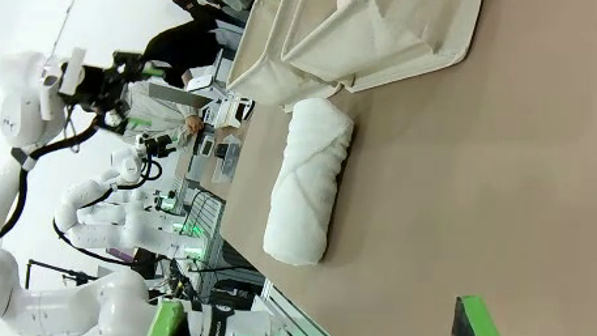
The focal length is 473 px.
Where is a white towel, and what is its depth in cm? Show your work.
Position in the image: (310, 184)
Edge pixels: (288, 263), (327, 99)
Size in the image = √((327 - 288)² + (263 - 99)²) = 169 px
Real size ≈ 21.6 cm
Distance = focal length × real size / size in the image = 473 × 21.6 / 169 = 60.5 cm
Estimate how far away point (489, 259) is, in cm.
35.5
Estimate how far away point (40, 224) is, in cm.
418.1
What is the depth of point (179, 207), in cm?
388.8
